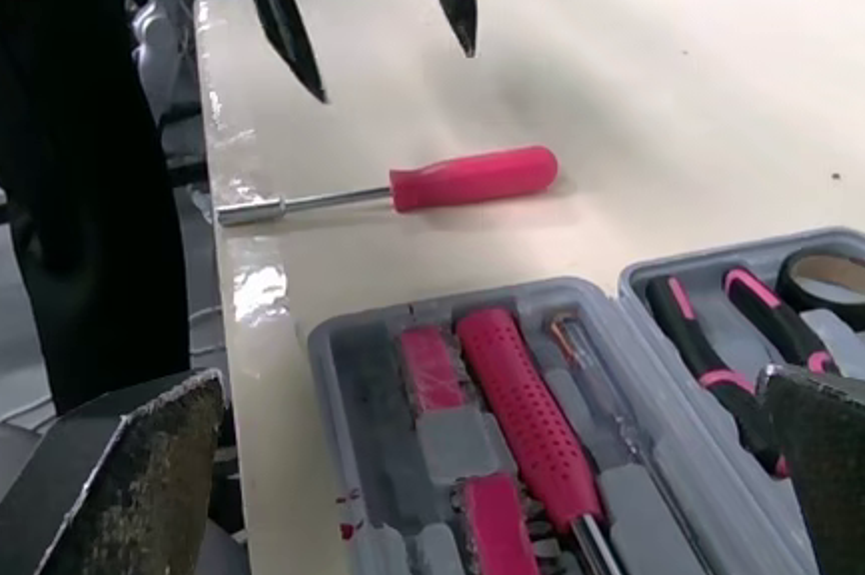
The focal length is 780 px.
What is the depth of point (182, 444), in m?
0.086
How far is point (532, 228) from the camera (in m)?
0.374
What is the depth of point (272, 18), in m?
0.372
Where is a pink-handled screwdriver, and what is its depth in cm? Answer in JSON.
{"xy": [508, 174], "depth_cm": 38.9}
